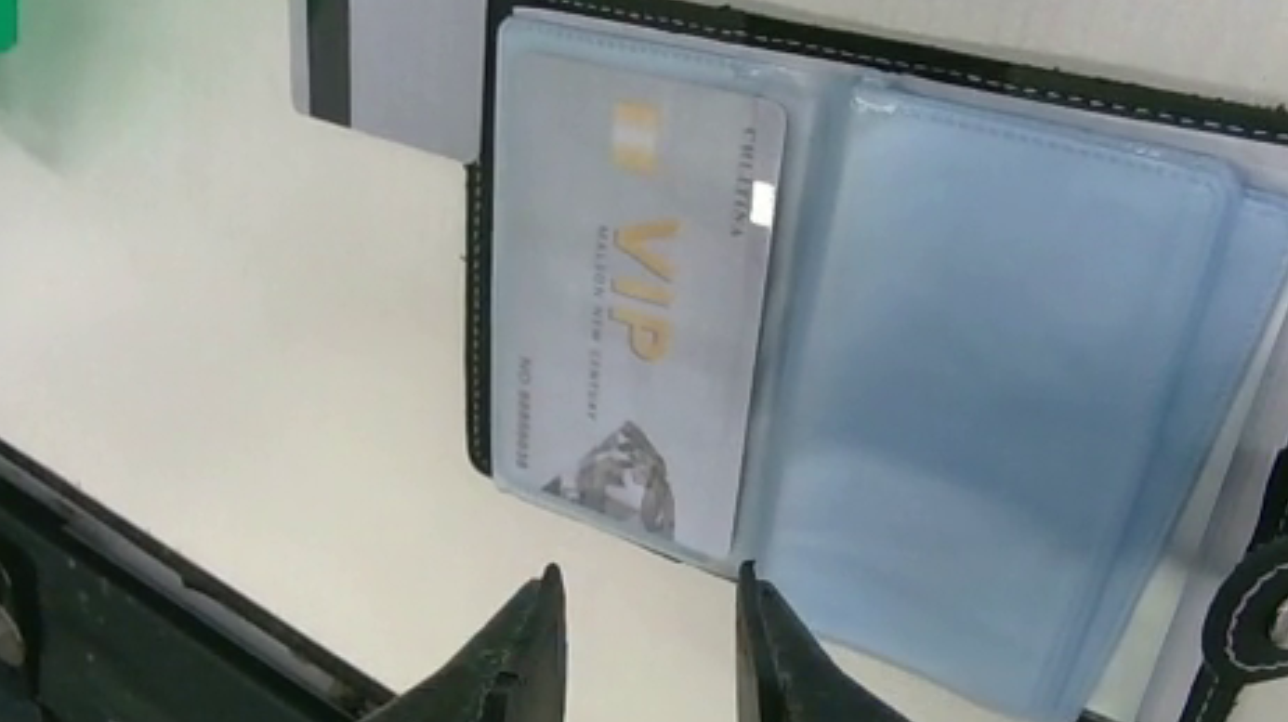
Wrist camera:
Input: Need depth of the thin credit card from the camera. (in centimeters) Use a full sentence.
Output: Looking through the camera, the thin credit card is about 19 cm away.
Input: How long is the thin credit card, measured along its longest visible side? (in centimeters) Use a full sentence.
Output: Judging from the image, the thin credit card is about 8 cm long.
